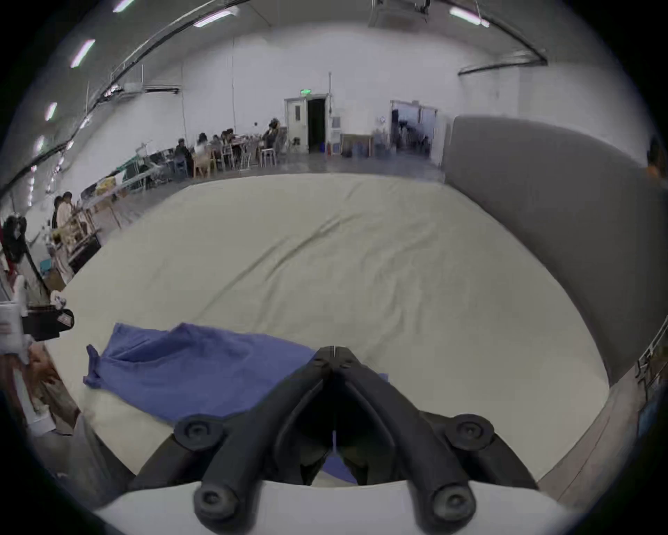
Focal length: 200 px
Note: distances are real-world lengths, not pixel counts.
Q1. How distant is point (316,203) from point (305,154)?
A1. 679.6cm.

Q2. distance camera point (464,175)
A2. 92.7cm.

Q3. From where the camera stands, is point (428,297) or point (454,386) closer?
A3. Point (454,386).

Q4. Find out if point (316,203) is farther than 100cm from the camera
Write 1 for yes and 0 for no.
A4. 0

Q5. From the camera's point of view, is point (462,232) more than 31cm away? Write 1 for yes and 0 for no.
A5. 1

